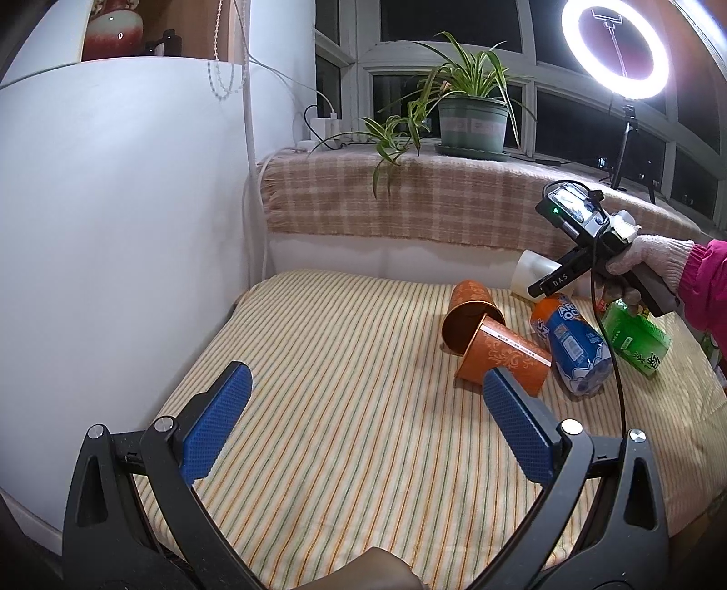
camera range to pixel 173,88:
23 cm
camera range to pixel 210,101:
30 cm
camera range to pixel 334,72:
82 cm
